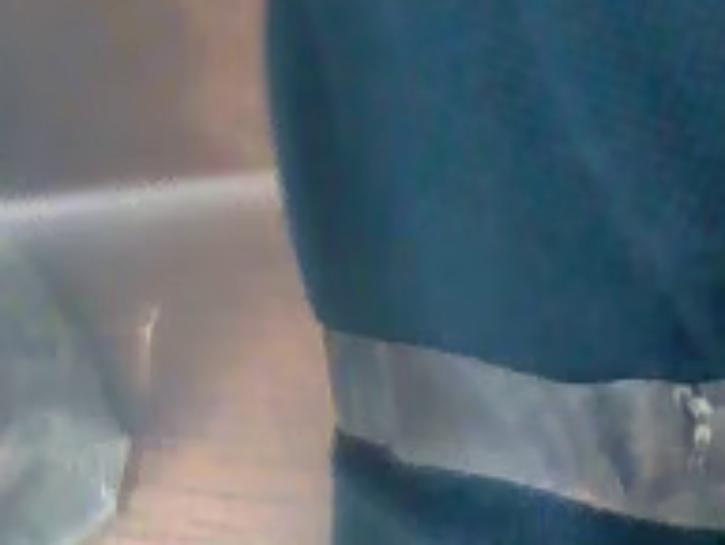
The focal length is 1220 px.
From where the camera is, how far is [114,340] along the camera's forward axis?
23.8 centimetres

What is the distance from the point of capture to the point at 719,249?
8.8 cm

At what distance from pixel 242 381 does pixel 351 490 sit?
0.097m

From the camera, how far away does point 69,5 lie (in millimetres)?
239

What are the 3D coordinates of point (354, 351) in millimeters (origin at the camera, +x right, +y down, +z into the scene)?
(0, 8, 126)

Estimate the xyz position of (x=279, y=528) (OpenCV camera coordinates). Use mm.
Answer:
(-14, 46, 225)

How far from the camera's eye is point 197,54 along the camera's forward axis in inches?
8.86

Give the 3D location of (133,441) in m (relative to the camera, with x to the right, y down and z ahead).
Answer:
(-0.041, 0.032, 0.241)

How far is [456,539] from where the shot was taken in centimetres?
11.5

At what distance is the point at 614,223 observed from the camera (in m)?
0.093

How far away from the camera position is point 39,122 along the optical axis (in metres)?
0.245

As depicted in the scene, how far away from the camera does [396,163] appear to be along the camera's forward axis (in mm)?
113

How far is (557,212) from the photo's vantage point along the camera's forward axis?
0.097m

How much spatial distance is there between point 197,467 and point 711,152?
0.164 meters
